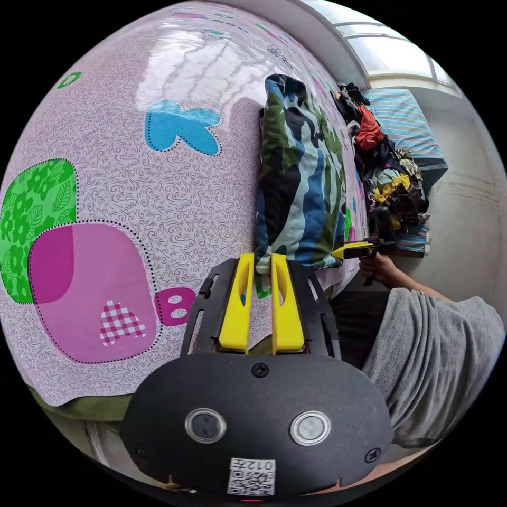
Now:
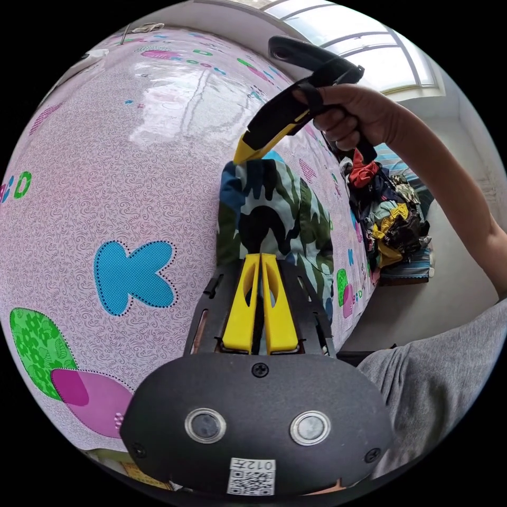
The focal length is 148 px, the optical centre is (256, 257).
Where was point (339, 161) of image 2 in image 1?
[347, 122]
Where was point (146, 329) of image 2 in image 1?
[186, 170]
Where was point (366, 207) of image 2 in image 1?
[370, 170]
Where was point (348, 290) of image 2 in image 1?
[352, 231]
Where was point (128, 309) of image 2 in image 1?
[172, 148]
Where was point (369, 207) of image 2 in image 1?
[372, 171]
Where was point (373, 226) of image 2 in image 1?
[375, 189]
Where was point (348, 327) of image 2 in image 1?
[351, 269]
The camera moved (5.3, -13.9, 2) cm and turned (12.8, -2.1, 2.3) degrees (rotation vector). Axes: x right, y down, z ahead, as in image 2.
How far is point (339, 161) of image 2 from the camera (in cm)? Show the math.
Match in image 1: (347, 122)
Lens distortion: too large to triangulate
Depth by eye: about 85.5 cm
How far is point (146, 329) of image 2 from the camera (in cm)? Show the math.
Match in image 1: (186, 170)
Lens distortion: too large to triangulate
Depth by eye: about 12.9 cm
